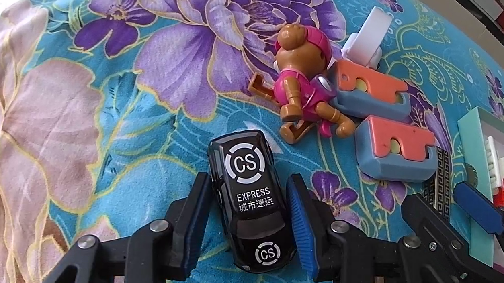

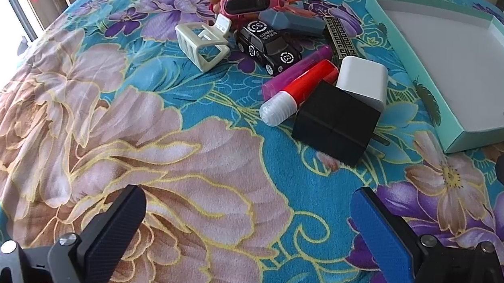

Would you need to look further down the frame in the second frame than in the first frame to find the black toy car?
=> No.
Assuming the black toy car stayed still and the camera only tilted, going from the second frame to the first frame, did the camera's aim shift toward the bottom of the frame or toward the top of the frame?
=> Toward the top of the frame.
